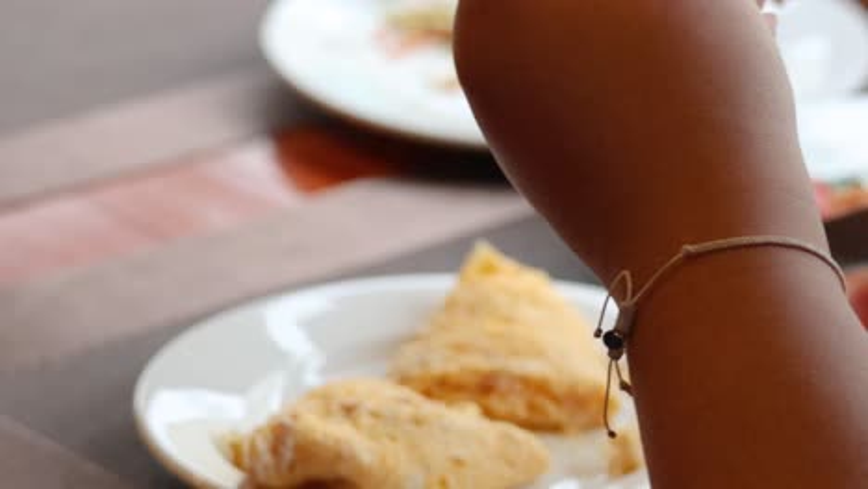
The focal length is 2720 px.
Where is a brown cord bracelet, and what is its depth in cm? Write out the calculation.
Position in the image: (685, 254)
Edge pixels: (603, 343), (791, 238)
Size in the image = sqrt((791 - 603)^2 + (343 - 238)^2) = 215 px
Actual size: about 5.0 cm
Depth = focal length * actual size / size in the image = 2720 * 5.0 / 215 = 63.3 cm
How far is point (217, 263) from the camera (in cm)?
88.8
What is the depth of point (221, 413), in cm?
76.6
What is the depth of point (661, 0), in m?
0.632
